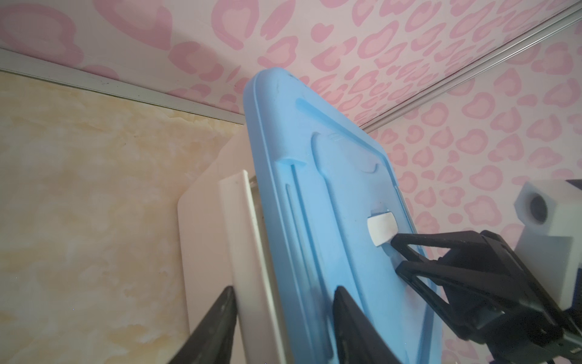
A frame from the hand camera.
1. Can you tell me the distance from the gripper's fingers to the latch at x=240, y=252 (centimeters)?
around 2.8 centimeters
